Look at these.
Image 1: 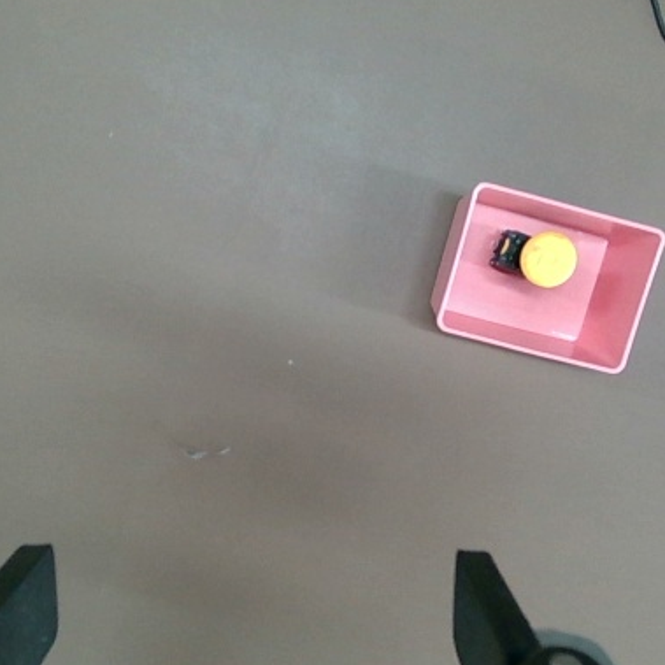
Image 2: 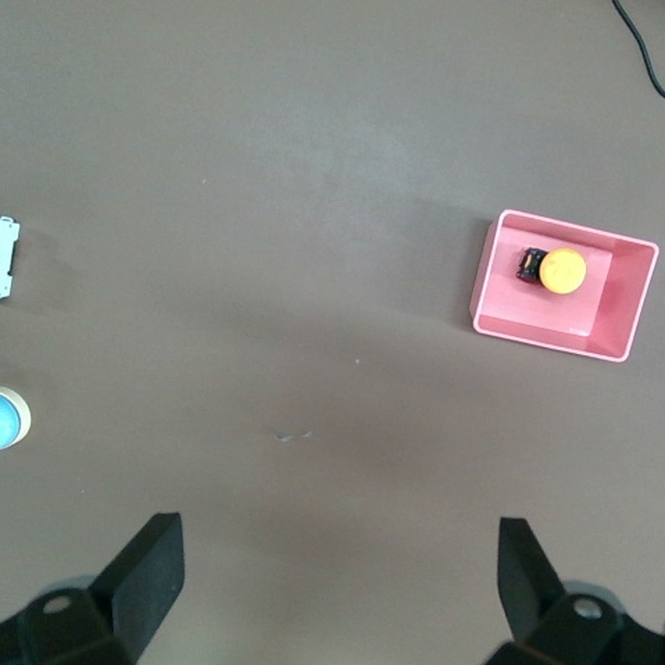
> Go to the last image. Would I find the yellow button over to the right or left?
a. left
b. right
b.
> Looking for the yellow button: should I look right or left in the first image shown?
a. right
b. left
a.
